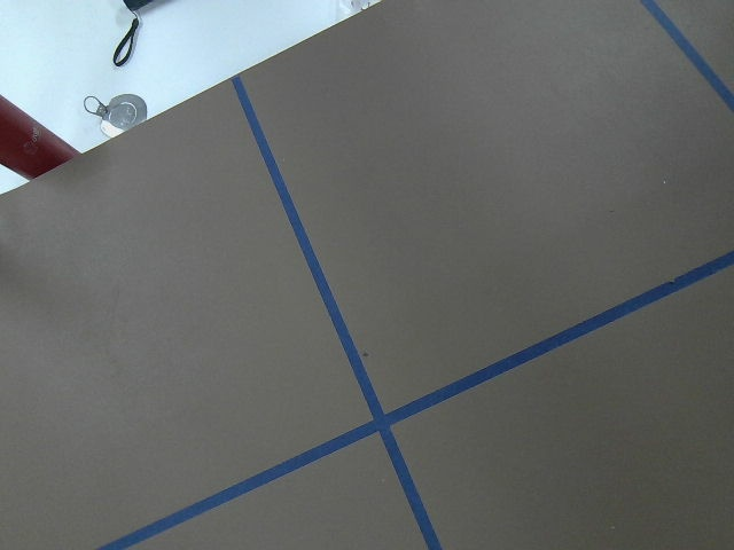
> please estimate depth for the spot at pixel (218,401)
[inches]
Around 19.1 inches.
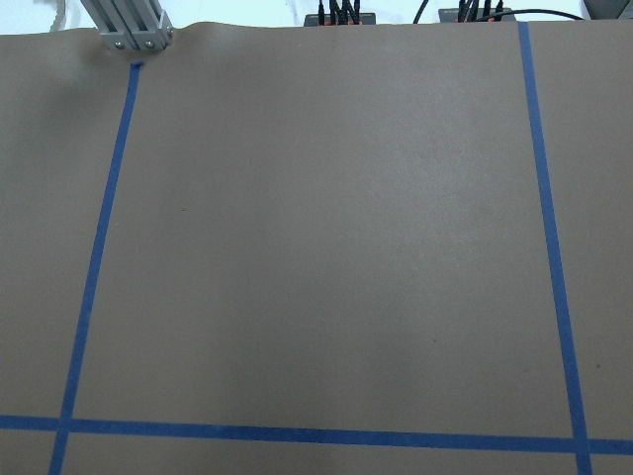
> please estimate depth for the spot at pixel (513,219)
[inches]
Around 15.6 inches.
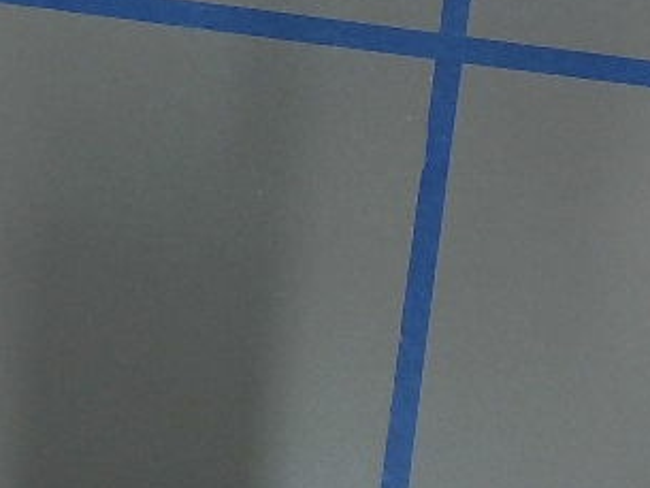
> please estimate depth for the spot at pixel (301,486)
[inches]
Around 14.7 inches.
